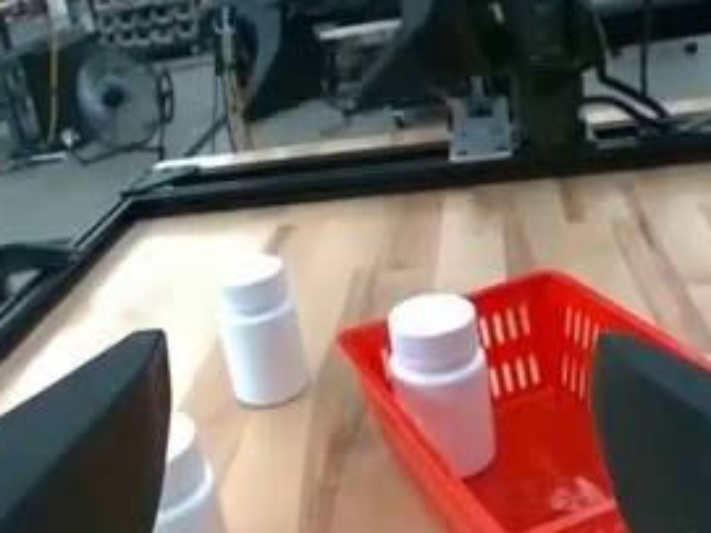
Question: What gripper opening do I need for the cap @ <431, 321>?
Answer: Roughly 1.3 inches

